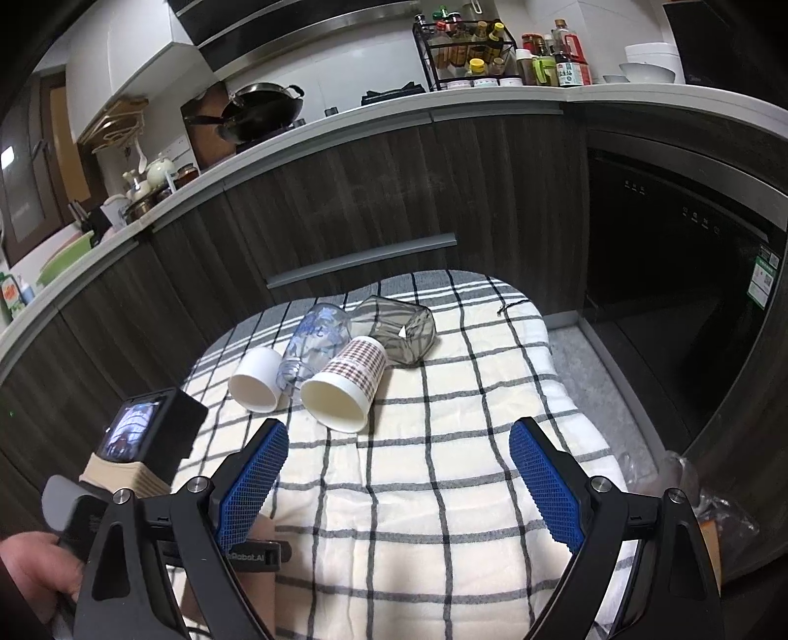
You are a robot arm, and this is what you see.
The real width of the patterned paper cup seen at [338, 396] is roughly 5.9 centimetres.
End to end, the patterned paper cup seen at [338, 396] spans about 10.4 centimetres.
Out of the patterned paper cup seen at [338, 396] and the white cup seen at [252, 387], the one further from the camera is the white cup.
